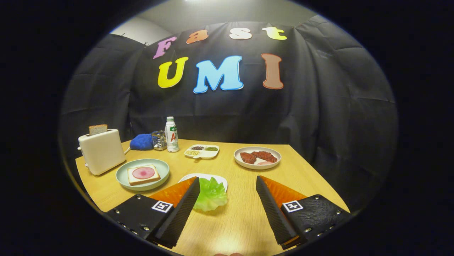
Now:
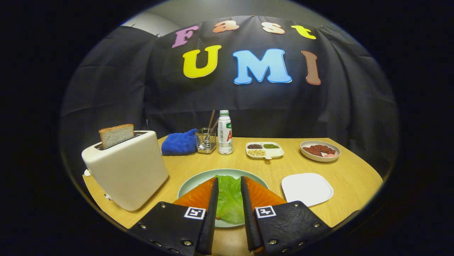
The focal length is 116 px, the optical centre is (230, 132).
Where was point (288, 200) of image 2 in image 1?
hidden
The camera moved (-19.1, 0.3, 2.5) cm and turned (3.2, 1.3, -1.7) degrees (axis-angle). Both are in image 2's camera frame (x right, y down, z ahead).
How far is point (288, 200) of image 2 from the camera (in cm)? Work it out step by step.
Same point in image 1: hidden, so can't triangulate
Depth by eye: about 20.1 cm
